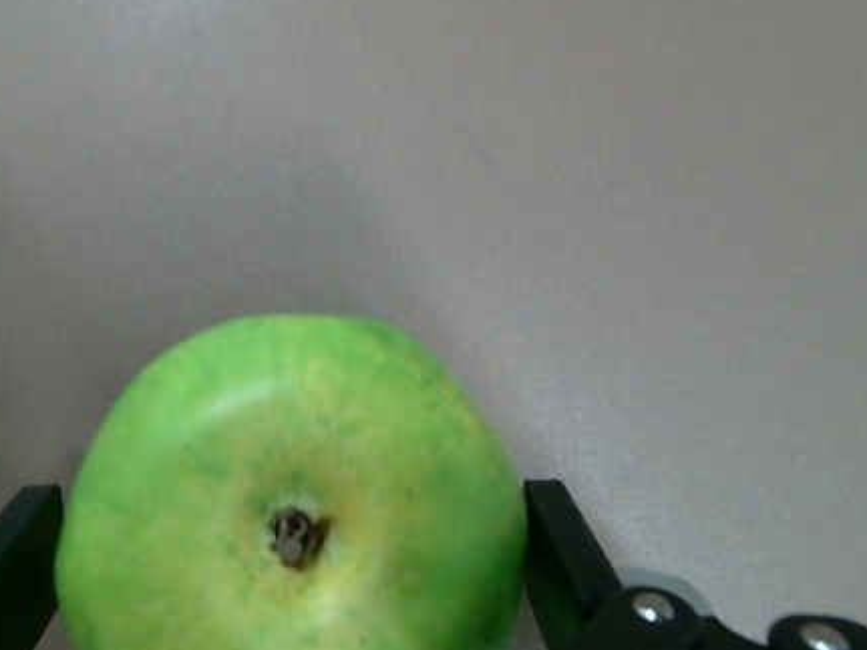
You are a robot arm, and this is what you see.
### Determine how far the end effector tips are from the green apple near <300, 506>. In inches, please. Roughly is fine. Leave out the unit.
2

